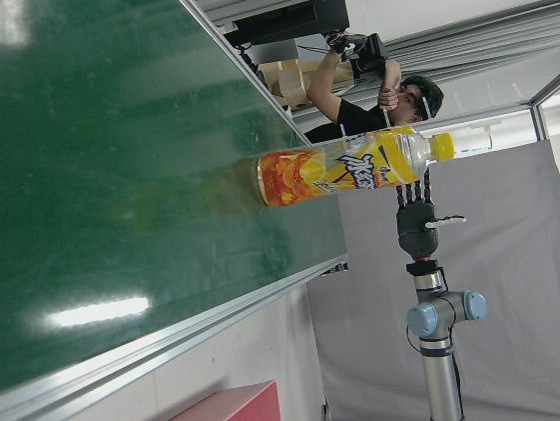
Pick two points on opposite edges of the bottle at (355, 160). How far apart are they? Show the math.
Actual size ≈ 5.7 cm
Edges: (351, 137), (360, 187)
Apparent size = sqrt((360 - 351)^2 + (187 - 137)^2) = 51 px
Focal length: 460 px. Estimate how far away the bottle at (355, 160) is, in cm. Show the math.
Distance from the camera = focal length * actual size / apparent size = 460 * 5.7 / 51 = 51.4 cm
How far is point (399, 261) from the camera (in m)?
1.648
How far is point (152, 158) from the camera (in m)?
0.271
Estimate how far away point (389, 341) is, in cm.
163.3
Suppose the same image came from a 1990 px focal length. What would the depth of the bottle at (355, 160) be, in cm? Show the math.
Distance from the camera = focal length * actual size / apparent size = 1990 * 5.7 / 51 = 222.4 cm
